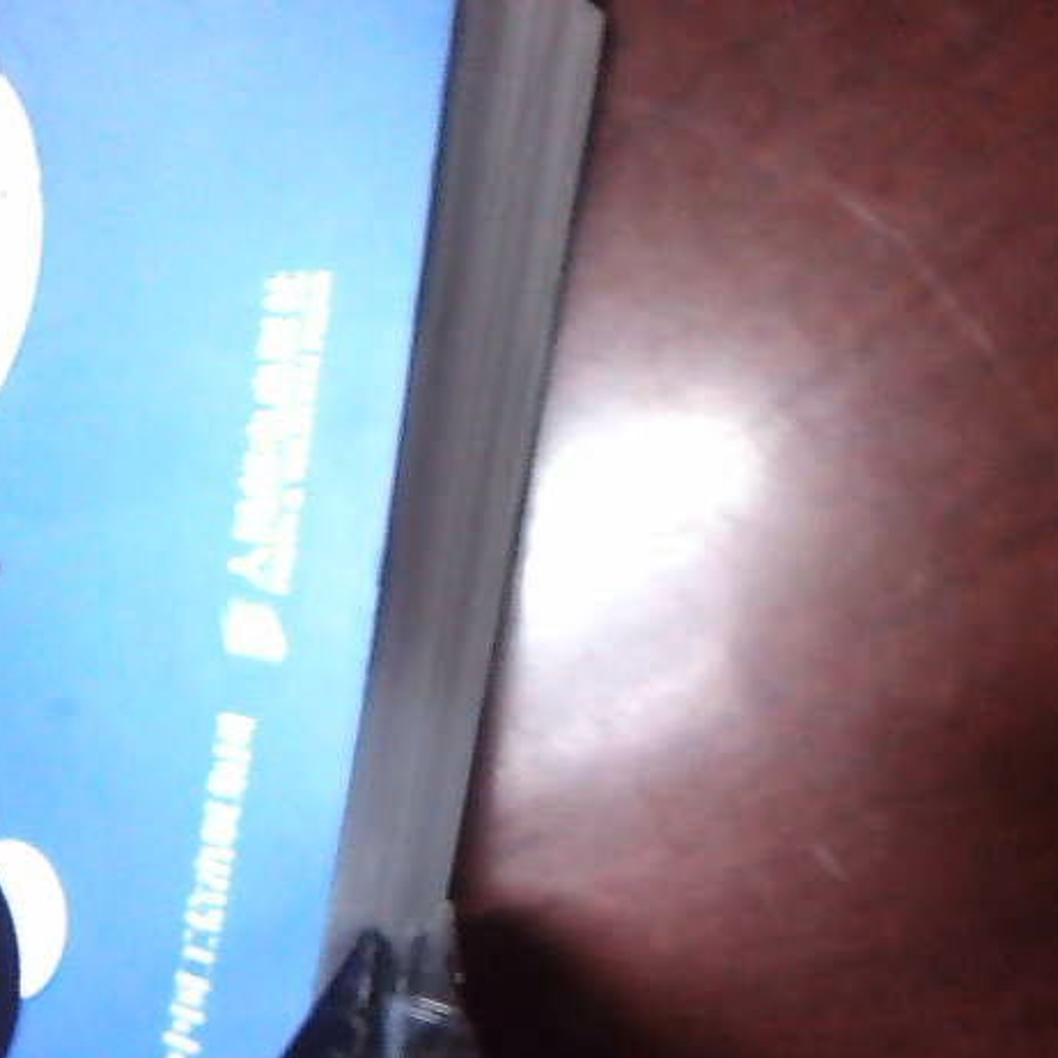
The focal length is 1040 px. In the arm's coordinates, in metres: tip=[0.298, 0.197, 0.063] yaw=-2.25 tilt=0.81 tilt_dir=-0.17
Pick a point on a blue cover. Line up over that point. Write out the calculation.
Blue cover: pixel (239, 148)
Going straight down, the gripper lands at: (474, 916)
Gap right in the picture: about -0.019 m
Gap up in the picture: about 0.081 m
Picture right, in the arm's axes = (cos(yaw), sin(yaw)) = (cos(-2.25), sin(-2.25)) = (-0.628, -0.778)
Picture up, in the arm's axes = (-sin(yaw), cos(yaw)) = (0.778, -0.628)
Move = gap right * picture right + gap up * picture up = -0.019 * (-0.628, -0.778) + 0.081 * (0.778, -0.628) = (0.075, -0.036) m
Target = tip + move = (0.298, 0.197) + (0.075, -0.036) = (0.373, 0.161) m
Distance to move = sqrt(0.075^2 + (-0.036)^2) = 0.083 m
Lined up before the move (within 0.02 m)? 0.083 >= 0.02, so no
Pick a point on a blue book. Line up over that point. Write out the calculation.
Blue book: pixel (95, 728)
Going straight down, the gripper lands at: (474, 916)
Gap right in the picture: about -0.042 m
Gap up in the picture: about 0.019 m
Picture right, in the arm's axes = (cos(yaw), sin(yaw)) = (cos(-2.25), sin(-2.25)) = (-0.628, -0.778)
Picture up, in the arm's axes = (-sin(yaw), cos(yaw)) = (0.778, -0.628)
Move = gap right * picture right + gap up * picture up = -0.042 * (-0.628, -0.778) + 0.019 * (0.778, -0.628) = (0.041, 0.021) m
Target = tip + move = (0.298, 0.197) + (0.041, 0.021) = (0.339, 0.218) m
Distance to move = sqrt(0.041^2 + 0.021^2) = 0.046 m
Lined up before the move (within 0.02 m)? 0.046 >= 0.02, so no
